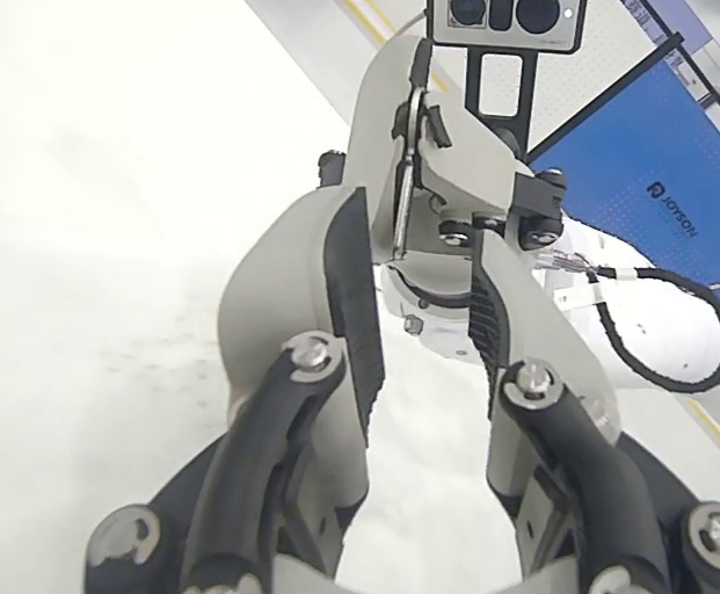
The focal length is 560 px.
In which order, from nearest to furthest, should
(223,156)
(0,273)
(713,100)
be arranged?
(0,273)
(223,156)
(713,100)

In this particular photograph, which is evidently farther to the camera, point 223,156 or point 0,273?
point 223,156

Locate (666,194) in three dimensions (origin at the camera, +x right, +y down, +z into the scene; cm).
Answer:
(166.0, -55.1, 279.3)

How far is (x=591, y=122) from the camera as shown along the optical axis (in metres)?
2.76

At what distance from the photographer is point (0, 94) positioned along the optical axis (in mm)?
357

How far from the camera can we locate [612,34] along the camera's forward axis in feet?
8.28

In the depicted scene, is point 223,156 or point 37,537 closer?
point 37,537

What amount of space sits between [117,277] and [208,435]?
4.28 inches

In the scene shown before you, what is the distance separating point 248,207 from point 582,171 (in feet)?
9.36

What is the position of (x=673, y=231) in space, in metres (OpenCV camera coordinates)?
(1.745, -0.357, 2.881)

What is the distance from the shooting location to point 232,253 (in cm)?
42.6

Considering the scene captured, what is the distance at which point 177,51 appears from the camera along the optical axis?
503 mm

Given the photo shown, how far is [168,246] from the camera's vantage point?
15.35 inches

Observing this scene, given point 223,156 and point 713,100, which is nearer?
point 223,156

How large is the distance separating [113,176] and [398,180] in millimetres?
306

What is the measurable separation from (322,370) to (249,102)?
1.654 feet

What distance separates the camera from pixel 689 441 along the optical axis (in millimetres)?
2989

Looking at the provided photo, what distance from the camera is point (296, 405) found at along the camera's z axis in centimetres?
8.6

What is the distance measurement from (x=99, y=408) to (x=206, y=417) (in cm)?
6.1

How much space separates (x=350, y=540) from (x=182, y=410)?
138 millimetres

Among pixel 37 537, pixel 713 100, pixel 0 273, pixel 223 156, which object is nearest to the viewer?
pixel 37 537

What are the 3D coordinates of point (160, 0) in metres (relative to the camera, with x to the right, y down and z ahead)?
(-0.189, -0.278, 0.522)

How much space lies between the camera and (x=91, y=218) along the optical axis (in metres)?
0.36
